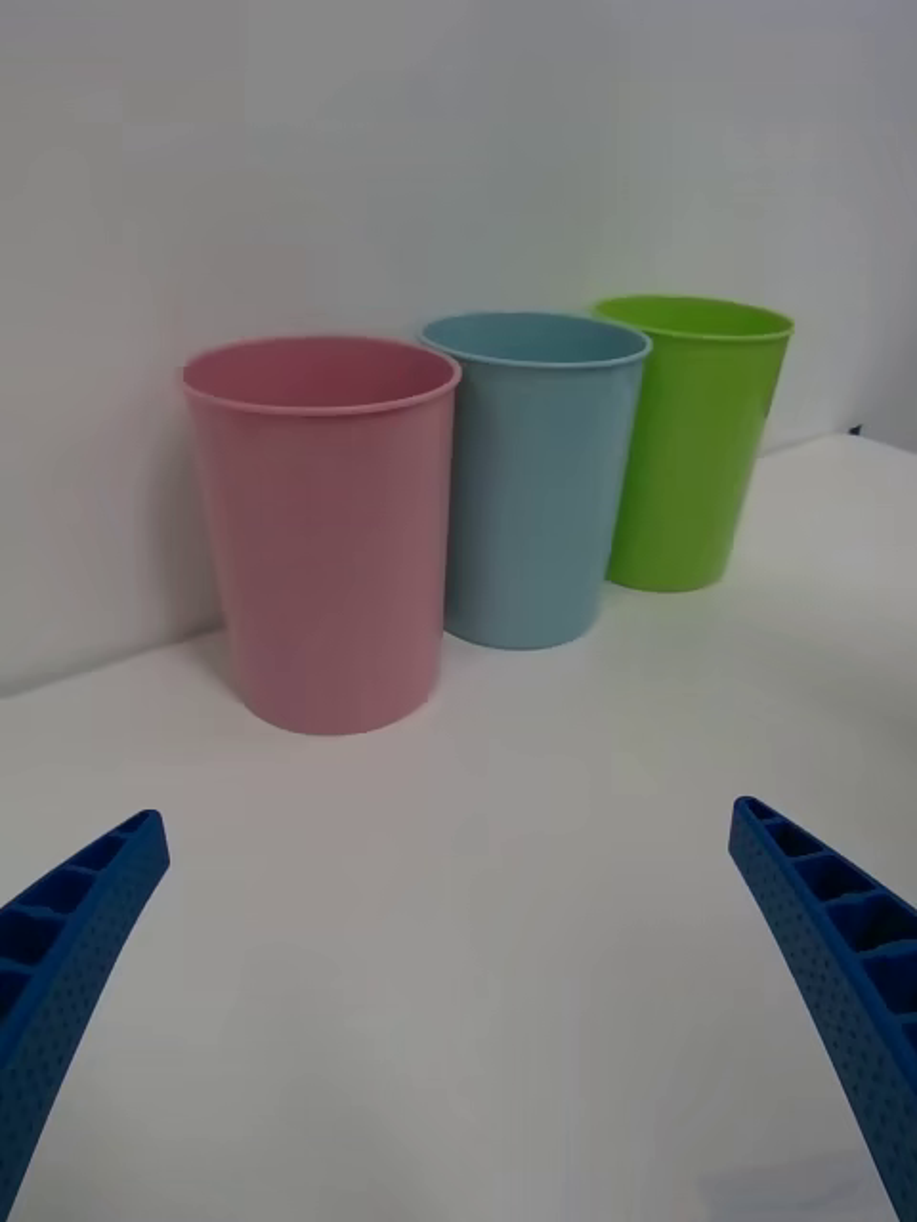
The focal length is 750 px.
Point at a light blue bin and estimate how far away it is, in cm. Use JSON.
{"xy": [543, 430], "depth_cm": 49.5}
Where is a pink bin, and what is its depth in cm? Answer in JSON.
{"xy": [325, 499], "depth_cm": 41.0}
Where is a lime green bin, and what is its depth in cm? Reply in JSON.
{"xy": [707, 388], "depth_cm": 57.3}
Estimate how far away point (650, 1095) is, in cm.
32.0
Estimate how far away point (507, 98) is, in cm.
53.7
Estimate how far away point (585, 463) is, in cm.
51.8
